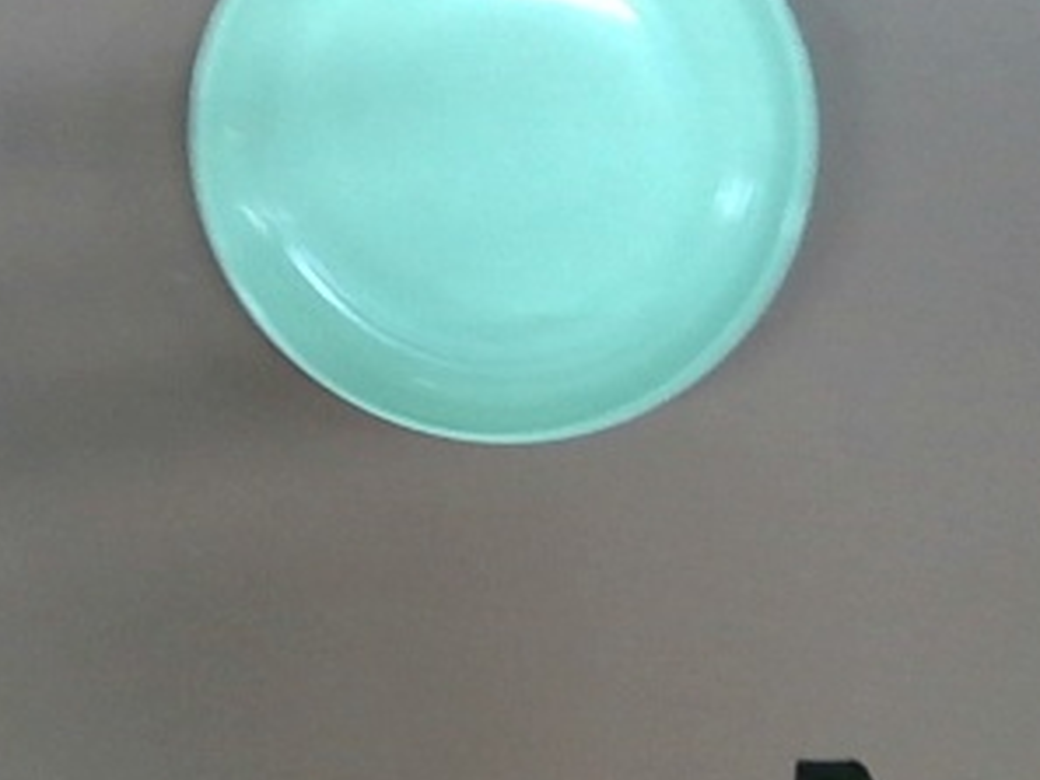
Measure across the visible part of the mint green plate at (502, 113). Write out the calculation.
Physical span ≈ 19.9 cm
Edges: (190, 136), (814, 136)
Span in pixels = 814 − 190 = 624 px
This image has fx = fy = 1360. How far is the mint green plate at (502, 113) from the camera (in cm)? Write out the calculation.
Depth = focal length × physical span / span in pixels = 1360 × 19.9 / 624 = 43.4 cm
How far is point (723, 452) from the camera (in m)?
0.480
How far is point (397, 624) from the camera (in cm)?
50.2
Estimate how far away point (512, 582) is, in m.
0.496
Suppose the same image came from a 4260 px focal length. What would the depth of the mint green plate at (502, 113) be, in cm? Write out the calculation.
Depth = focal length × physical span / span in pixels = 4260 × 19.9 / 624 = 135.9 cm
